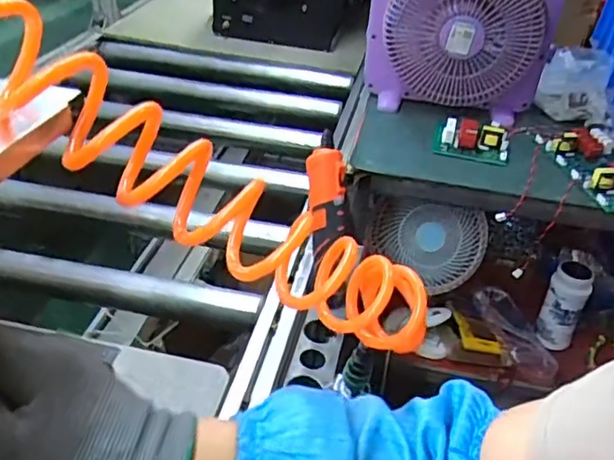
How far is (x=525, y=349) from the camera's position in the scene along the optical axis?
3.472 feet

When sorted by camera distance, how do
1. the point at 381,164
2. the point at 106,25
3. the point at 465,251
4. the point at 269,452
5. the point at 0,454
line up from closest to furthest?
the point at 0,454, the point at 269,452, the point at 381,164, the point at 465,251, the point at 106,25

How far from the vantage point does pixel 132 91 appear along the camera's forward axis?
1.165 meters

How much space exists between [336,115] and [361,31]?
1.070 ft

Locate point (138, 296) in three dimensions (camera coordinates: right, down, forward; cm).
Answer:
(-20.3, 8.0, 72.1)

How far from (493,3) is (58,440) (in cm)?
84.2

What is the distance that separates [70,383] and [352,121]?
885mm

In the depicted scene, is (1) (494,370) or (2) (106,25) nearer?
(1) (494,370)

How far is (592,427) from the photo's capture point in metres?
0.272

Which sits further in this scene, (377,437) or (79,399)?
(377,437)

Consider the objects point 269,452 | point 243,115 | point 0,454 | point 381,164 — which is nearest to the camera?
point 0,454

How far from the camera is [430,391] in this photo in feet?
3.768

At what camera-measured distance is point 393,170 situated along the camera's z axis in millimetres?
879

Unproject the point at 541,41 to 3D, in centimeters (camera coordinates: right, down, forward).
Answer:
(39.1, -31.5, 96.9)

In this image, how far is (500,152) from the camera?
92.9 centimetres

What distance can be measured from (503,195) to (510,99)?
244 millimetres

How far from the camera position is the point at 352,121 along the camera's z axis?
1.113 meters

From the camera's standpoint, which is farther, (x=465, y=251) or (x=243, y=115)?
(x=243, y=115)

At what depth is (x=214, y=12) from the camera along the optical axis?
1.293 metres

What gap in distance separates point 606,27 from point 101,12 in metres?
1.104

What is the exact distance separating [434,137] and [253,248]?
0.362m

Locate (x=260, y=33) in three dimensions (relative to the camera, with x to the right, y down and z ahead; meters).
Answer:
(-0.100, -0.430, 1.295)

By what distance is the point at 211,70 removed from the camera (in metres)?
1.254
